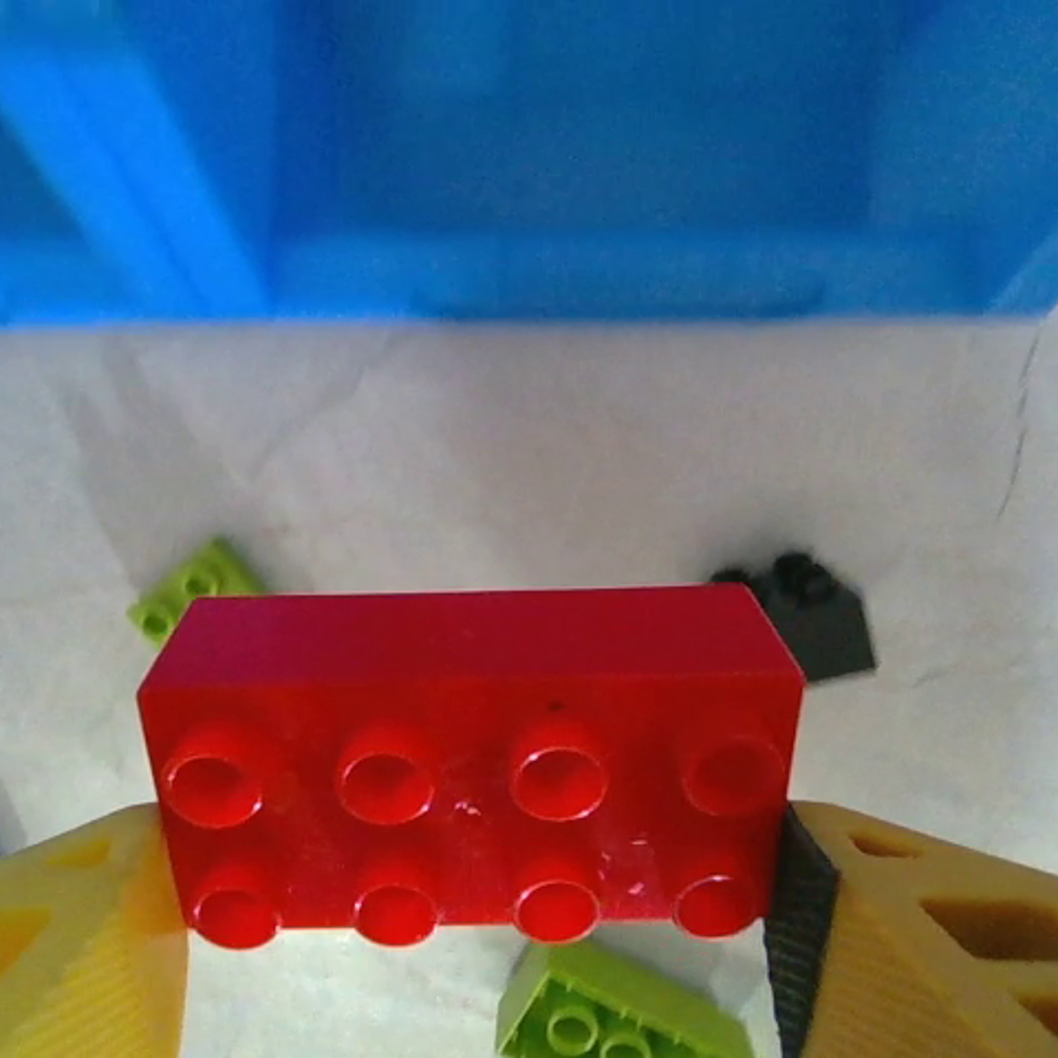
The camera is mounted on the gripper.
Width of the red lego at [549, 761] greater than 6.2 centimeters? No
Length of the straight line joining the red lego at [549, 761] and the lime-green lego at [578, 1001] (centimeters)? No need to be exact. Approx. 18 centimeters
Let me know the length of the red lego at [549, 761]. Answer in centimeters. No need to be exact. Approx. 6 centimeters
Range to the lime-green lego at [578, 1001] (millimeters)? Approx. 232 millimeters
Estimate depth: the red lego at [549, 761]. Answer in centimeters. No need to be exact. Approx. 8 centimeters
